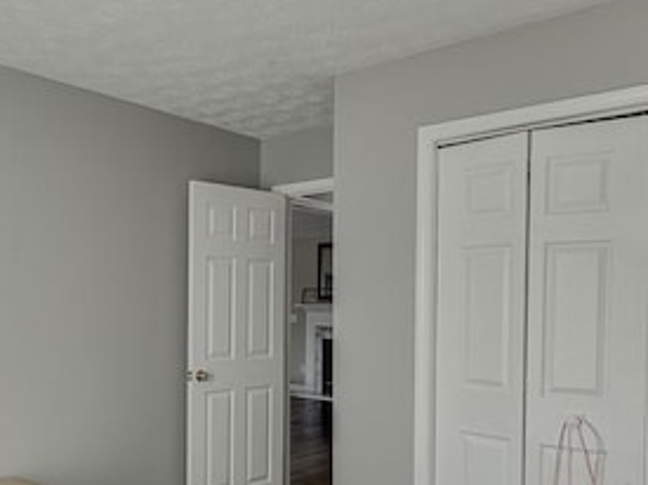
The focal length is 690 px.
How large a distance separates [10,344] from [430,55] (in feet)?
7.49

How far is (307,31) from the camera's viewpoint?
295 centimetres

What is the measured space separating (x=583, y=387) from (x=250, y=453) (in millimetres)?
2042

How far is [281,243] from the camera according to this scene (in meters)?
4.47

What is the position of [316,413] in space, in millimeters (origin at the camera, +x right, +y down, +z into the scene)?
(-114, 2080, 8412)

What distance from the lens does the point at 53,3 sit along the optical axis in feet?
8.10

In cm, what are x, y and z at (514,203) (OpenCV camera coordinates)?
(72, -14, 307)

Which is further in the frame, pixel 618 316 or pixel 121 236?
pixel 121 236

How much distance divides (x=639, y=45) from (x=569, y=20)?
0.28 meters

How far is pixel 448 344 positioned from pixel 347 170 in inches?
37.2

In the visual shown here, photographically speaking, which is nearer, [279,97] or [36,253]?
[36,253]

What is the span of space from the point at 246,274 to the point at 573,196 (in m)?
1.89

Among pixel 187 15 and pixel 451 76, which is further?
pixel 451 76

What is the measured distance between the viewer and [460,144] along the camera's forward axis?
3.23 m

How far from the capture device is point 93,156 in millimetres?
3459

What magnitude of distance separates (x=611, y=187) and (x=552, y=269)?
0.35 metres

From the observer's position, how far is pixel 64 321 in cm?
324

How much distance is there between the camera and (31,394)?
3039mm

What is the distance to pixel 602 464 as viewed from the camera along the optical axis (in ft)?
9.27

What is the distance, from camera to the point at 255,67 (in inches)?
130

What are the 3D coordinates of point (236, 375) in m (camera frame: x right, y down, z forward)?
(-0.53, 0.80, 4.09)
